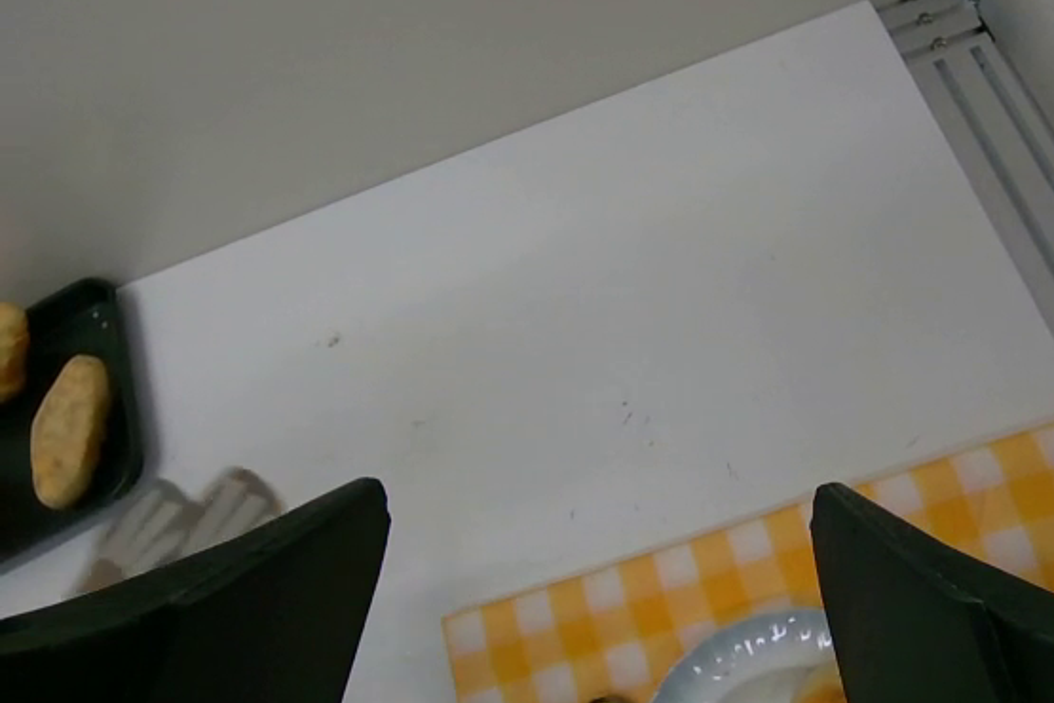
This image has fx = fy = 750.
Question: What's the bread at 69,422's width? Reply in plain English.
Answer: Maybe 62mm.

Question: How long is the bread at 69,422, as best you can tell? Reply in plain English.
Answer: 132mm, roughly.

